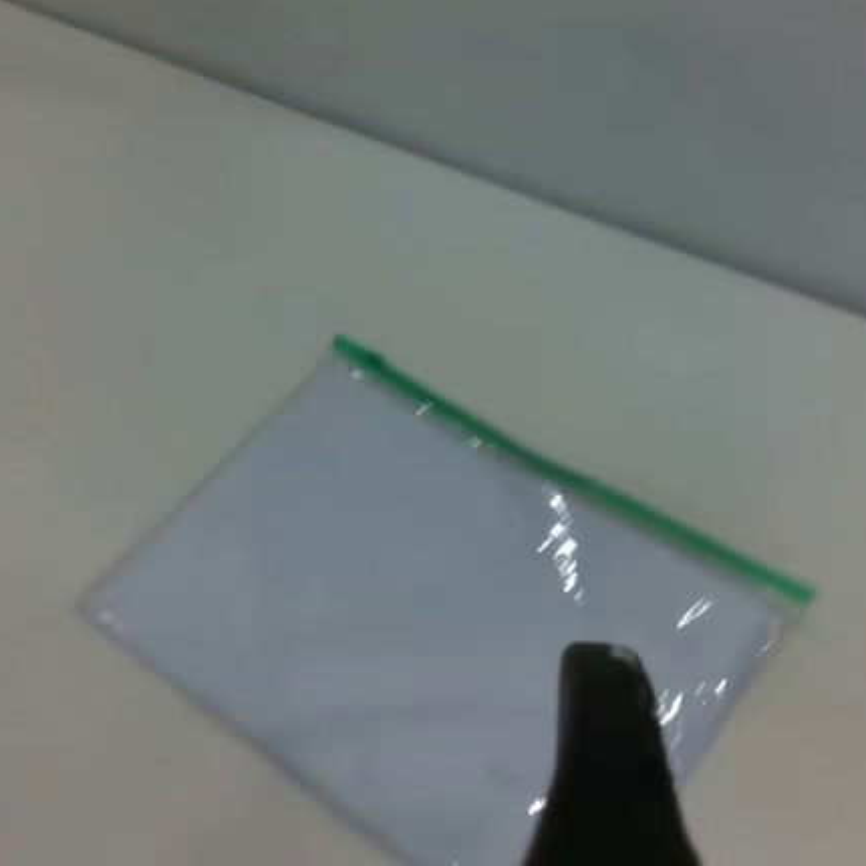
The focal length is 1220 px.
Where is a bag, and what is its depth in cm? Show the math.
Position in the image: (373, 587)
Opposite edges: (314, 792), (544, 462)
Apparent size = sqrt((544 - 314)**2 + (792 - 462)**2) = 402 px
True size ~ 22.6 cm
Distance from the camera = focal length * true size / apparent size = 1220 * 22.6 / 402 = 68.6 cm
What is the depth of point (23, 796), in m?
0.608
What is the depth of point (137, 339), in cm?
77.6
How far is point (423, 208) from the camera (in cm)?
83.9
